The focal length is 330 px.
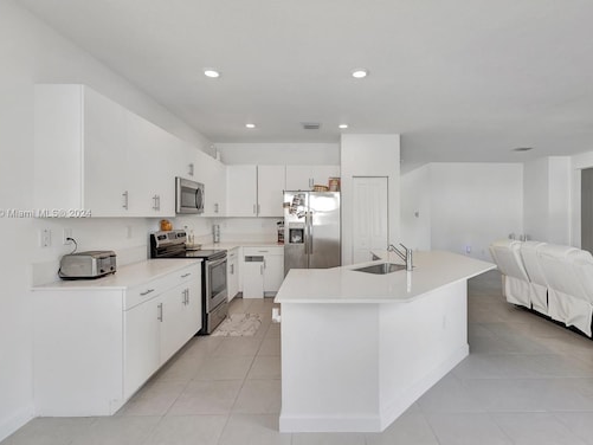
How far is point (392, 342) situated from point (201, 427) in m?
1.33

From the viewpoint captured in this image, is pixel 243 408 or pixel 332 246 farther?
pixel 332 246

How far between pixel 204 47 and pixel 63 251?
6.00 ft

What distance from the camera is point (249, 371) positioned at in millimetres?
2909

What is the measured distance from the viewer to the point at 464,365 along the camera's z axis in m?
2.87

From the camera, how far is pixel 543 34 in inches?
84.1

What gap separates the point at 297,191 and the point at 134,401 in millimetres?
3418

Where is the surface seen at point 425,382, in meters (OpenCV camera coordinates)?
(0.99, 1.22, 2.48)

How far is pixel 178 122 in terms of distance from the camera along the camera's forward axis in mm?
4376

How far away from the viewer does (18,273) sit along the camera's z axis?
219 cm

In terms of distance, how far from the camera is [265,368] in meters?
2.94

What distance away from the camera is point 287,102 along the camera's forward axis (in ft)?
11.9

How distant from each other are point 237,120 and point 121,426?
344cm

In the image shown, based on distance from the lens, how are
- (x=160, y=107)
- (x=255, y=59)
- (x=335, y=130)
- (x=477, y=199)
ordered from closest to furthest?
(x=255, y=59), (x=160, y=107), (x=335, y=130), (x=477, y=199)

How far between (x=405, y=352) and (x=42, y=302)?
8.06 ft

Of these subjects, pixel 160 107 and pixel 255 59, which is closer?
pixel 255 59

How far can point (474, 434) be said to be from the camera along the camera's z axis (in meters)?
1.98

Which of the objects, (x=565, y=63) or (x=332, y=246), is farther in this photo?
(x=332, y=246)

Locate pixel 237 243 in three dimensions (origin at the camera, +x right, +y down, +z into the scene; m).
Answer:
(-0.97, 0.34, 5.60)

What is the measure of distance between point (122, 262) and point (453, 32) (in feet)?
11.2

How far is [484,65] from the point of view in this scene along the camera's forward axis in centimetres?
262

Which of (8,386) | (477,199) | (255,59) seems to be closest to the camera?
(8,386)

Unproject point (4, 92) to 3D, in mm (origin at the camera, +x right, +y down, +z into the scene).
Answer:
(-1733, -776, 2071)
